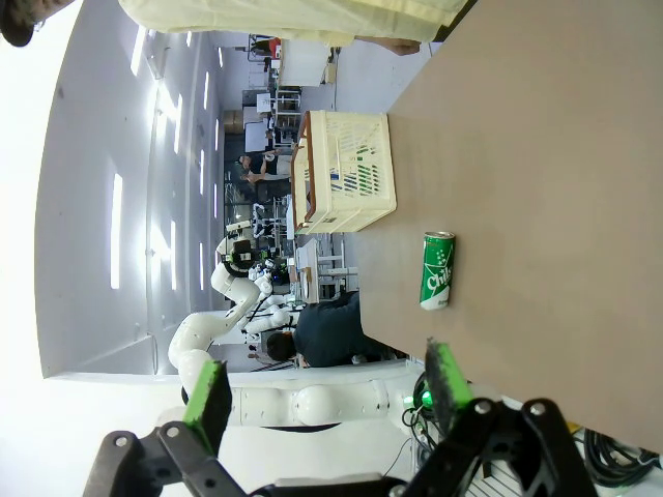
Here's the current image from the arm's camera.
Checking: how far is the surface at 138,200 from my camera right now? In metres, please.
3.40 m.
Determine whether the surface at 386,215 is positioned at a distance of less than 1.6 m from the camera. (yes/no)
Yes.
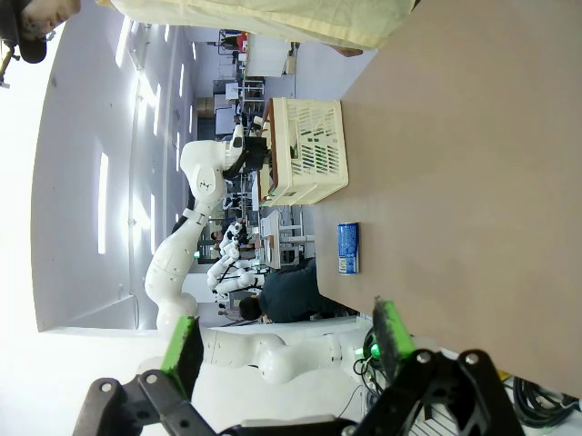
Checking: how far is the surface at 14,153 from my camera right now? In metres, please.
1.67 m.
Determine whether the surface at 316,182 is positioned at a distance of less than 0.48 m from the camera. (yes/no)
No.
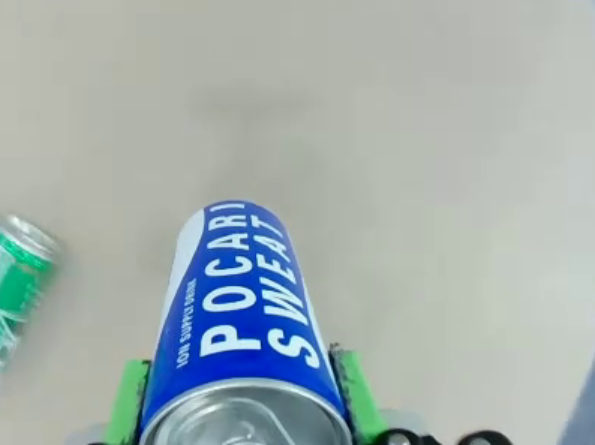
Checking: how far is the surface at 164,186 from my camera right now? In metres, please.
0.39 m.
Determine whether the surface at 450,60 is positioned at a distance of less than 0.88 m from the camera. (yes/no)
Yes.
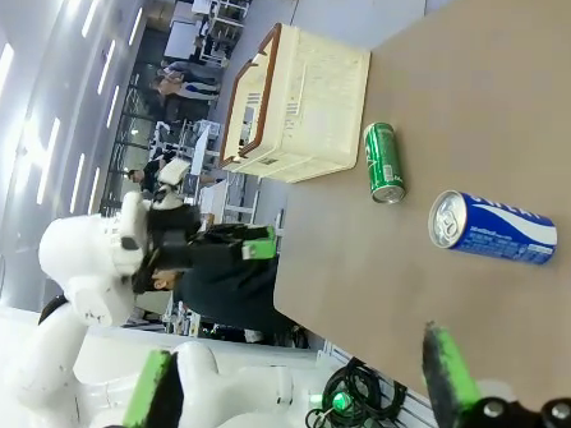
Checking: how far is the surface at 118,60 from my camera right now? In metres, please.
4.79 m.
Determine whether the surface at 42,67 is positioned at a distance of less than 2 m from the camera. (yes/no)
No.
